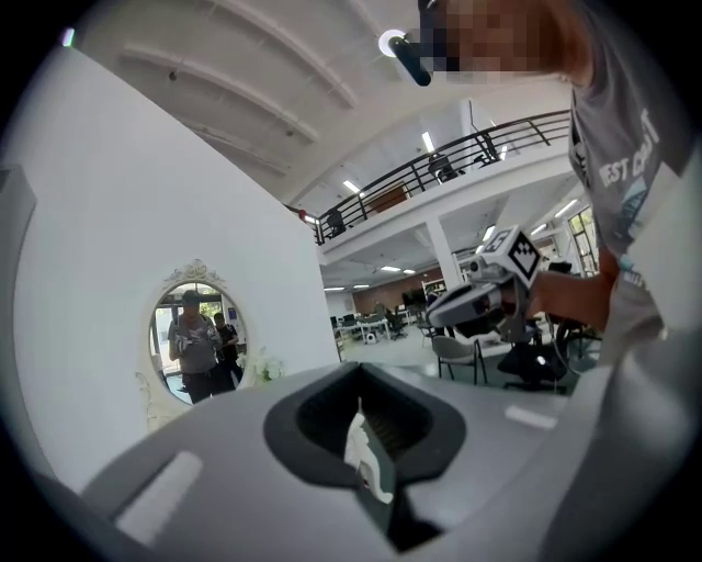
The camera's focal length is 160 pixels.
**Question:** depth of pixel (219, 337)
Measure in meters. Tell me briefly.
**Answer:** Around 0.67m.

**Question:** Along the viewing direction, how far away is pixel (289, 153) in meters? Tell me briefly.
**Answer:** 4.03m or so.

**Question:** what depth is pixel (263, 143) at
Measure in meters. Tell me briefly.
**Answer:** I'd say 3.44m.

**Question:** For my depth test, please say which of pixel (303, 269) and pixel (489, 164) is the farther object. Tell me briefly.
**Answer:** Pixel (489, 164) is deeper.

